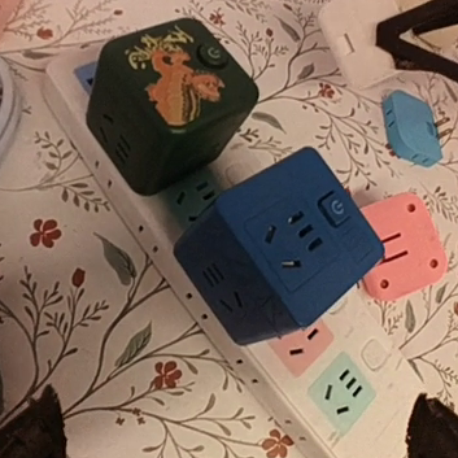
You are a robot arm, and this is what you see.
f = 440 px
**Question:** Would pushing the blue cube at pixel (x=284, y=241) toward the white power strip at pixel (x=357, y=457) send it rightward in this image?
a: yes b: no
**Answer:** a

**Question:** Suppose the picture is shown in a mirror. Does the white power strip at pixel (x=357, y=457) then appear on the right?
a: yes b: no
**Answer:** b

